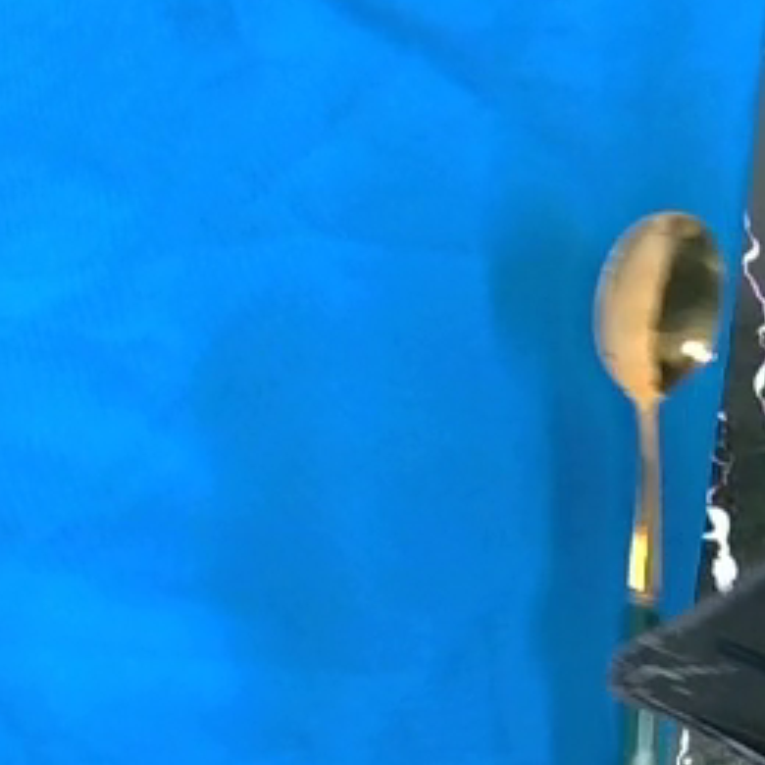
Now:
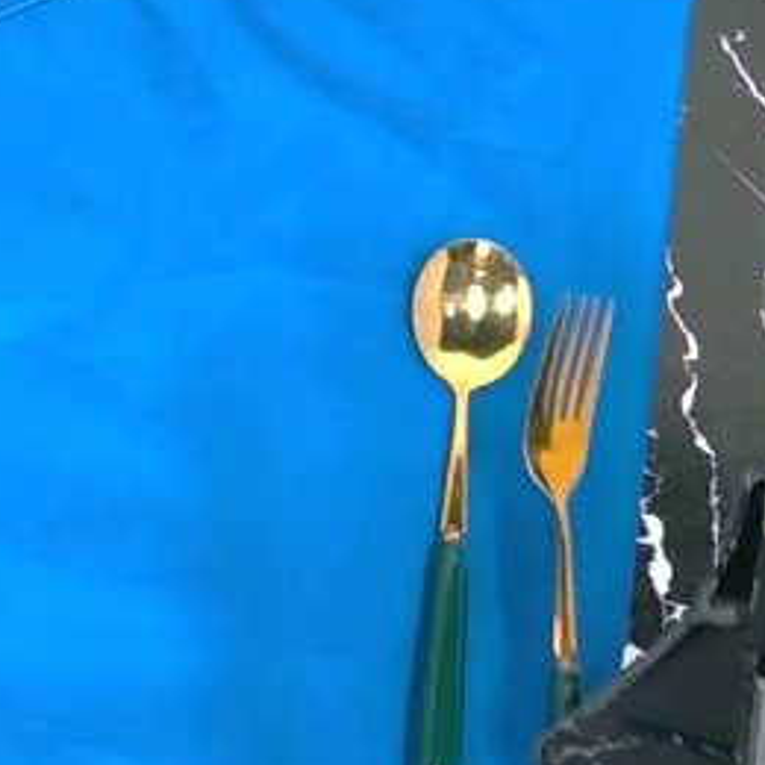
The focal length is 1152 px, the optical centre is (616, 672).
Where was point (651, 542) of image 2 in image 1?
[716, 538]
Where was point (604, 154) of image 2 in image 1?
[678, 93]
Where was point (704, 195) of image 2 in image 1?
out of view
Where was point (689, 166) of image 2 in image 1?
out of view
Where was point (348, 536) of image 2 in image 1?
[390, 538]
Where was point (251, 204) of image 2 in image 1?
[282, 158]
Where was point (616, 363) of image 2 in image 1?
hidden
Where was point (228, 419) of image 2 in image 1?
[258, 408]
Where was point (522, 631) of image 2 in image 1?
[575, 639]
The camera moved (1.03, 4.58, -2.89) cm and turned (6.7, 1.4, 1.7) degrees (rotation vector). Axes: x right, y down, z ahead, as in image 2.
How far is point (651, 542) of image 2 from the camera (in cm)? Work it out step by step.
In image 1: (716, 538)
Lens distortion: small
With the camera's turn undone = (716, 538) rotated by (-6.7, -1.4, -1.7) degrees = (685, 671)
Parallax in y = 671 - 542 = 129 px
Pixels from centre = 671 - 672 = -1 px
Depth = (focal length · move down - pixels from centre · move ahead) / parallax = (1152 · 4.58 - (-1) · (-2.89)) / 129 = (5276.16 - 2.89) / 129 = 5273.27 / 129 = 40.9 cm
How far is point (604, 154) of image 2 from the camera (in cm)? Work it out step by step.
In image 1: (678, 93)
Lens distortion: small
With the camera's turn undone = (678, 93) rotated by (-6.7, -1.4, -1.7) degrees = (633, 252)
Parallax in y = 252 - 154 = 98 px
Pixels from centre = 252 - 672 = -420 px
Depth = (focal length · move down - pixels from centre · move ahead) / parallax = (1152 · 4.58 - (-420) · (-2.89)) / 98 = (5276.16 - 1213.8) / 98 = 4062.36 / 98 = 41.5 cm
